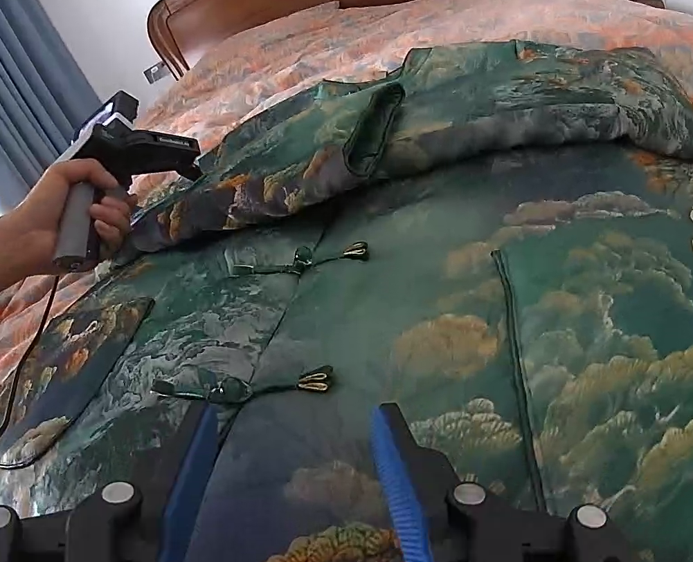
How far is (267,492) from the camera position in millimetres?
120

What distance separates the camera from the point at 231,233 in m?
0.298

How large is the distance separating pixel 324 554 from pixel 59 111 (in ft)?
8.527

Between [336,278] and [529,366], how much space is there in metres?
0.109

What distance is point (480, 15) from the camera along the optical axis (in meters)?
0.777

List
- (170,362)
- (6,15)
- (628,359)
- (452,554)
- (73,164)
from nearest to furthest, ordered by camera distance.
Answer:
(452,554) → (628,359) → (170,362) → (73,164) → (6,15)

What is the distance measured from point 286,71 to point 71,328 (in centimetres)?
81.1

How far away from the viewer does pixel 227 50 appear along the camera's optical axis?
1.500m

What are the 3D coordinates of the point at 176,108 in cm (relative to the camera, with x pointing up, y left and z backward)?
(61.4, 58.1, -132.8)

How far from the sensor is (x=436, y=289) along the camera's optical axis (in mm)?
175

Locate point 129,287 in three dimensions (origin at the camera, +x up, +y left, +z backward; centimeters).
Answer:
(-0.4, 15.9, -28.5)

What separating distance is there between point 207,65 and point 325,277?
162.3cm

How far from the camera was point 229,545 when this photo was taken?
10.8 centimetres

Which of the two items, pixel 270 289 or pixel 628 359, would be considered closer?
pixel 628 359

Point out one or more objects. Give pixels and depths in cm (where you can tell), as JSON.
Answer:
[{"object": "cable", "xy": [14, 385]}, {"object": "knot button", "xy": [232, 391], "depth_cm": 16.5}, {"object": "large green garment", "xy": [578, 305], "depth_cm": 13.6}]

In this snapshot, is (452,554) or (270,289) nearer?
(452,554)

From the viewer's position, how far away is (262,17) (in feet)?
5.332

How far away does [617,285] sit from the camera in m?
0.136
